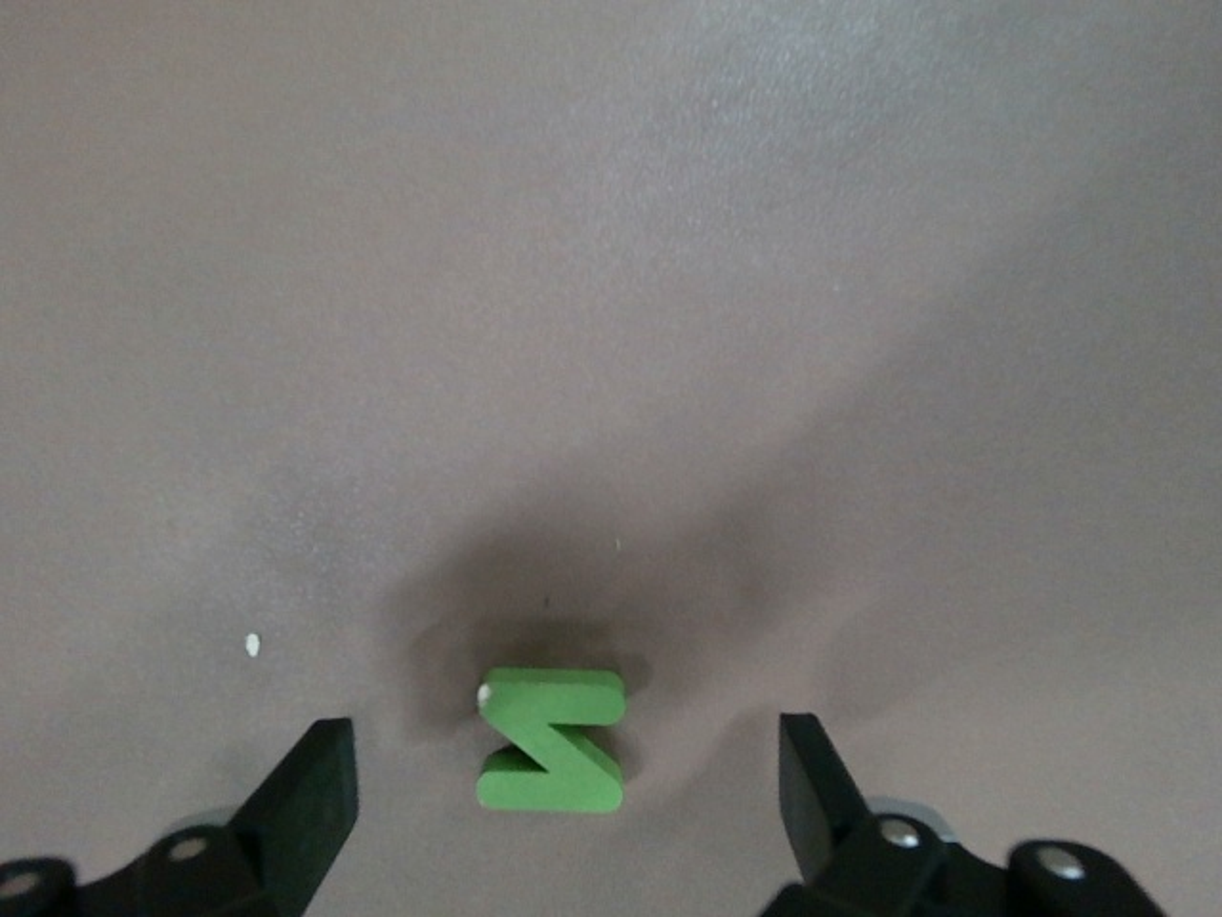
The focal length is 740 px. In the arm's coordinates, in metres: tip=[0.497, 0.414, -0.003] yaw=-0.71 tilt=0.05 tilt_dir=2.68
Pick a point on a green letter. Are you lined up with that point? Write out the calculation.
Green letter: pixel (558, 772)
Going straight down, the gripper lands at: (566, 730)
Gap right in the picture ≈ -0.002 m
Gap up in the picture ≈ -0.008 m
Picture right, in the arm's axes = (cos(yaw), sin(yaw)) = (cos(-0.71), sin(-0.71)) = (0.758, -0.652)
Picture up, in the arm's axes = (-sin(yaw), cos(yaw)) = (0.652, 0.758)
Move = gap right × picture right + gap up × picture up = -0.002 × (0.758, -0.652) + (-0.008) × (0.652, 0.758) = (-0.007, -0.005) m
Target = tip + move = (0.497, 0.414) + (-0.007, -0.005) = (0.490, 0.409) m
Length of the move = √((-0.007)² + (-0.005)²) = 0.009 m
Lined up (within 0.02 m)? 0.009 < 0.02, so yes
